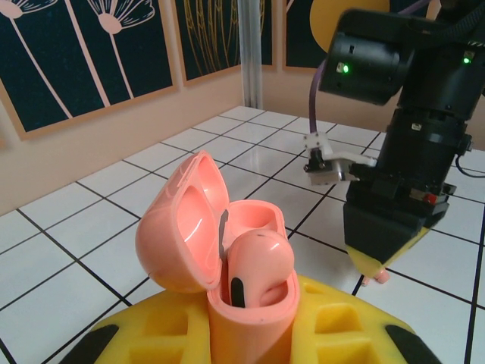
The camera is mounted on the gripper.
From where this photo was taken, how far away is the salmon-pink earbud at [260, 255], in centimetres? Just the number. 7
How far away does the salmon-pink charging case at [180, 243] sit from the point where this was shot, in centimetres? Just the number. 6
